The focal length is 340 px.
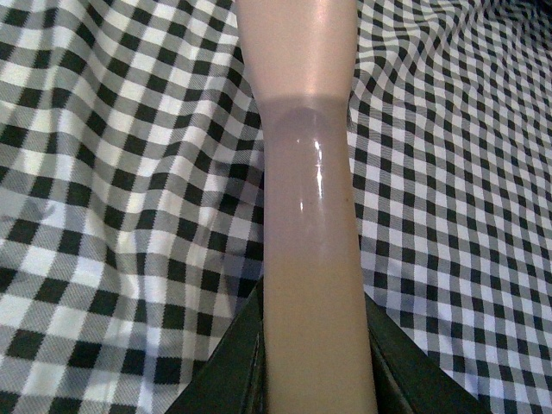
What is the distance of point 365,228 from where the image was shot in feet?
0.69

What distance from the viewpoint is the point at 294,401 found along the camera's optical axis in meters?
0.07

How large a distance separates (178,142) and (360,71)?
0.15 meters

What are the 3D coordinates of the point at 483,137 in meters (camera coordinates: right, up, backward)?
(0.181, 0.064, -0.297)

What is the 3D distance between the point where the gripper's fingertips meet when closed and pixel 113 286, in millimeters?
86

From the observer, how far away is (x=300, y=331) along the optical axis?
72mm

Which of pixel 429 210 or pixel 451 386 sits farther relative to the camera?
pixel 429 210

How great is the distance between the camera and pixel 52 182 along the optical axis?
0.14 meters

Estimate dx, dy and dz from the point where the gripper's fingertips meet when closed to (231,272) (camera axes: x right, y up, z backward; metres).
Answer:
(-0.030, -0.008, -0.069)

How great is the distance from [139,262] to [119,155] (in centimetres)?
5.5

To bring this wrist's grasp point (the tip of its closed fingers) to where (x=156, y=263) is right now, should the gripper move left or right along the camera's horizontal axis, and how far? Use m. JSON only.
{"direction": "left", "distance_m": 0.058}

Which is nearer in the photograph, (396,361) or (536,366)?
(396,361)

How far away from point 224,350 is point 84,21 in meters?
0.18

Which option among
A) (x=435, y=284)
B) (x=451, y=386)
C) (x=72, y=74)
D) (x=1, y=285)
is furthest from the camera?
(x=435, y=284)

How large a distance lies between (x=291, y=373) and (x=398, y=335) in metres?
0.03

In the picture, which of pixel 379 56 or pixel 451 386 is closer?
pixel 451 386

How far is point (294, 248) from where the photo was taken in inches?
3.07

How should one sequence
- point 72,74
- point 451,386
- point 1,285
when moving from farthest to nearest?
point 72,74
point 1,285
point 451,386

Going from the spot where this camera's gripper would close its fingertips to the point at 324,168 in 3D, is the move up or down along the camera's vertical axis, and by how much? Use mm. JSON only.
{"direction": "up", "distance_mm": 33}

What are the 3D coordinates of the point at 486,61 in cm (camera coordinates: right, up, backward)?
(20.9, 14.8, -33.8)

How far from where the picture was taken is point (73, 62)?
158 mm

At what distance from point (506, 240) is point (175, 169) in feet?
0.83

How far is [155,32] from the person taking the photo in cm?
19.4

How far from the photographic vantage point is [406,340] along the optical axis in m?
0.07

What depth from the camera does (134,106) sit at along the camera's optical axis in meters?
0.18

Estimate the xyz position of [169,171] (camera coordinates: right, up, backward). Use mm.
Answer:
(-50, 19, -162)

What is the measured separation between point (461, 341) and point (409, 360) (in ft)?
0.59
